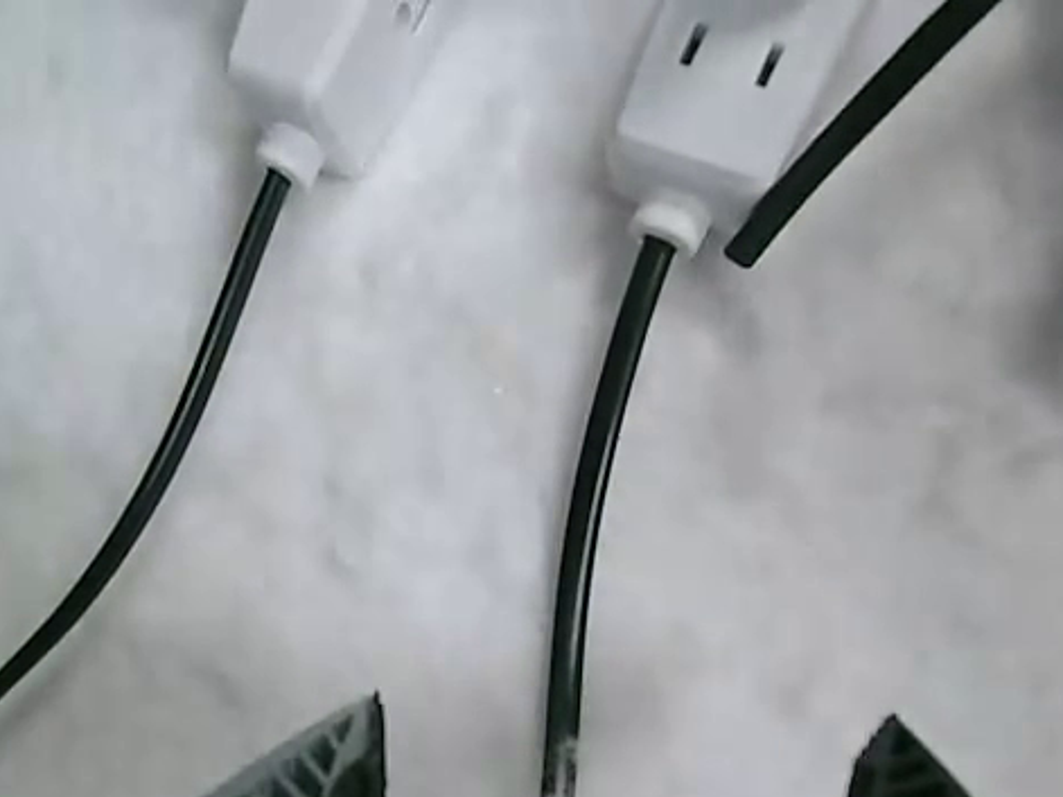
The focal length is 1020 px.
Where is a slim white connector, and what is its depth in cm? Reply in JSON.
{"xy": [732, 77], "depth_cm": 14.1}
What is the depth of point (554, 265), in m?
0.159
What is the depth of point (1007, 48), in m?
0.149
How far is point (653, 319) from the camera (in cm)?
15.5
